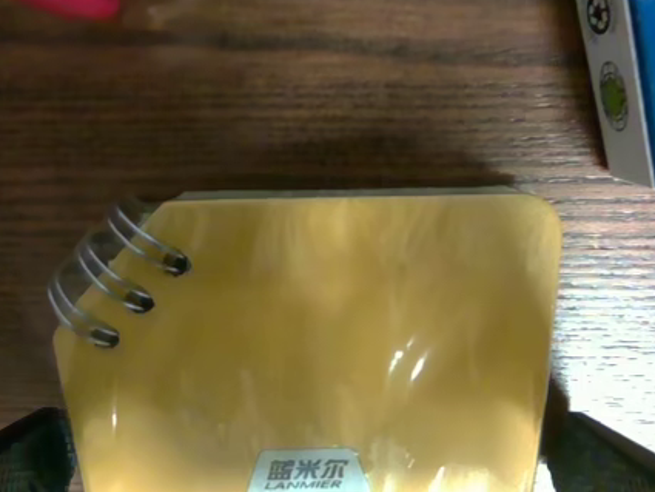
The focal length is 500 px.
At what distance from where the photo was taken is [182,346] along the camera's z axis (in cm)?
7.5

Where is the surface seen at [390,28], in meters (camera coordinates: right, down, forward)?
(0.010, -0.035, 0.080)

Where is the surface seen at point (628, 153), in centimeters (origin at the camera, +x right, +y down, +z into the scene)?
(4.6, -1.4, 7.7)

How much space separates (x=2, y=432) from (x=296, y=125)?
69mm

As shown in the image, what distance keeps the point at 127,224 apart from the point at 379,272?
0.150ft

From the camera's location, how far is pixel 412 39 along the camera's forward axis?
3.17 inches

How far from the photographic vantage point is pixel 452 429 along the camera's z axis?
78 mm

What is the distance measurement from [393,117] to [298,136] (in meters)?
0.016

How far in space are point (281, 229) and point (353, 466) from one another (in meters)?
0.039

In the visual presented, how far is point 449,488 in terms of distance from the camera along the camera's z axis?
80 mm

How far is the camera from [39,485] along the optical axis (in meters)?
0.082

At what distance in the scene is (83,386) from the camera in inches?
3.03

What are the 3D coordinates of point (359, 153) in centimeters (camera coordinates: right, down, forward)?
(0.5, -1.6, 8.5)

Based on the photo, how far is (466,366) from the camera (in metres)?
0.077

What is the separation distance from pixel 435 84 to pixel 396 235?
27 mm

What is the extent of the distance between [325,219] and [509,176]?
1.36 inches

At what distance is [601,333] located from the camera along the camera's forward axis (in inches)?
3.64

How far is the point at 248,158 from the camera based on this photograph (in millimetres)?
85
